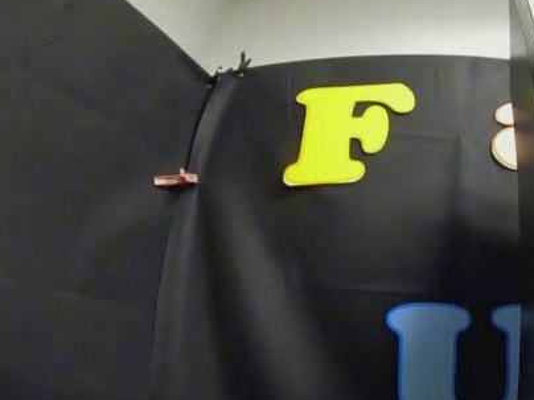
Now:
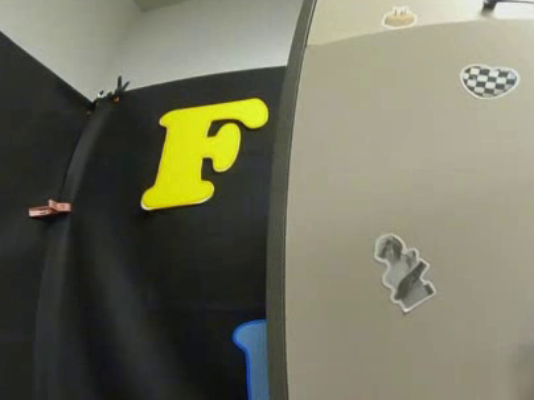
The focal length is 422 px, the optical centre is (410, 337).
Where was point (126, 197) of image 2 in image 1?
[263, 172]
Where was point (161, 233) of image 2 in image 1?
[304, 211]
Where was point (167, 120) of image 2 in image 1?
[305, 98]
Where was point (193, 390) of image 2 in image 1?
[339, 375]
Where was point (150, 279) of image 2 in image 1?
[293, 258]
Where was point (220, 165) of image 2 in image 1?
[369, 146]
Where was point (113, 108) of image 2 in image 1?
[238, 83]
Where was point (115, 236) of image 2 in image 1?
[251, 212]
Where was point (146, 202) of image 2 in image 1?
[289, 178]
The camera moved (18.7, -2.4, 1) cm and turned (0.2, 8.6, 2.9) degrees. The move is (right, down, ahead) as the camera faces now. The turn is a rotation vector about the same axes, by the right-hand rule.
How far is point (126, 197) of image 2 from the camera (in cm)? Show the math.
Match in image 1: (263, 172)
Lens distortion: too large to triangulate
Depth ≈ 76.5 cm
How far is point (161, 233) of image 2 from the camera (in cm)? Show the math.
Match in image 1: (304, 211)
Lens distortion: too large to triangulate
Depth ≈ 78.2 cm
